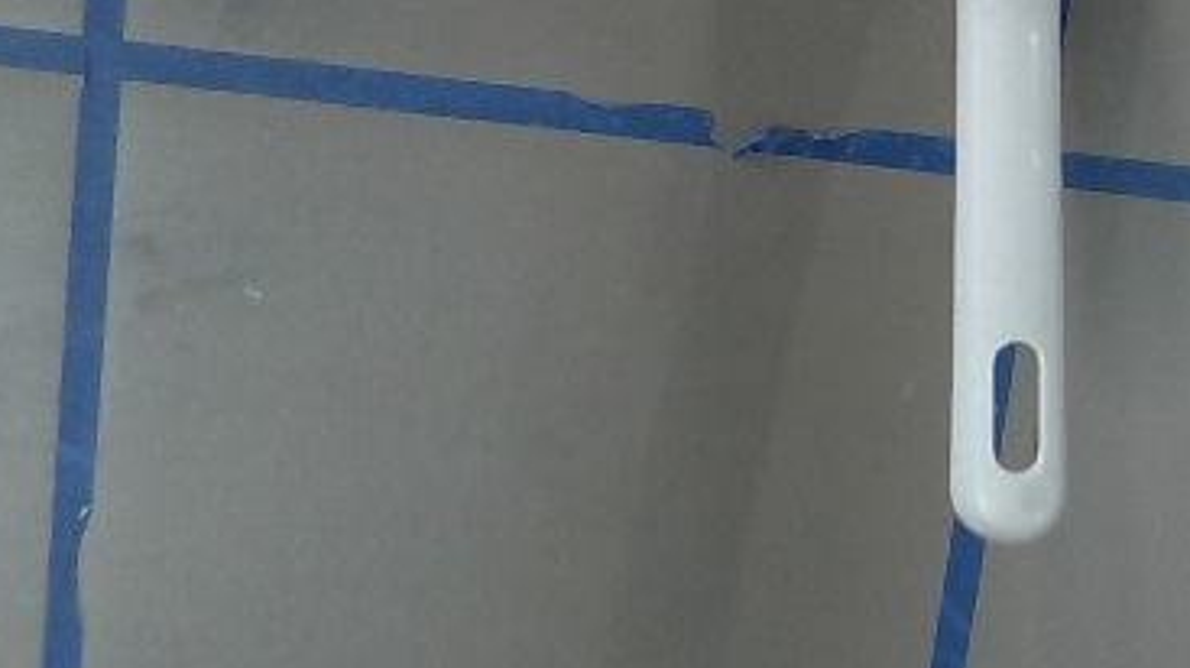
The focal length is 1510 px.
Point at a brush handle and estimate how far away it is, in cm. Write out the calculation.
Pixel: (1006, 111)
Edge pixels: (954, 263), (1061, 264)
Size in the image = sqrt((1061 - 954)^2 + (264 - 263)^2) = 107 px
Real size: about 2.3 cm
Depth = focal length * real size / size in the image = 1510 * 2.3 / 107 = 32.5 cm
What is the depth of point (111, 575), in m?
0.397
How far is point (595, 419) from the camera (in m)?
0.402
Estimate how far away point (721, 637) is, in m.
0.416
